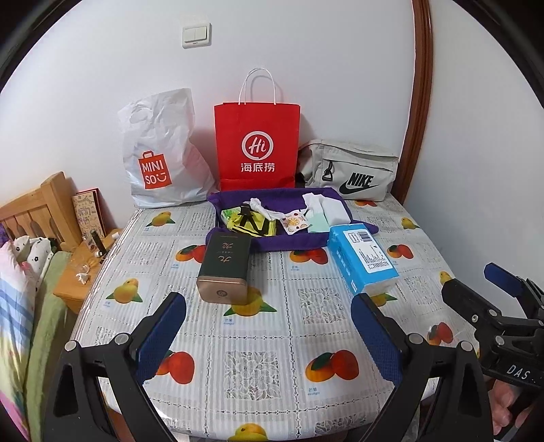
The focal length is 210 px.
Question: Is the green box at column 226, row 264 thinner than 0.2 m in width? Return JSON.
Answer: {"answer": true}

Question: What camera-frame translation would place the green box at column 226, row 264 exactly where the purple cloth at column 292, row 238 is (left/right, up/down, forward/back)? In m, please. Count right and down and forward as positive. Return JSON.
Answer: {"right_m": 0.119, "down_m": -0.040, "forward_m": 0.100}

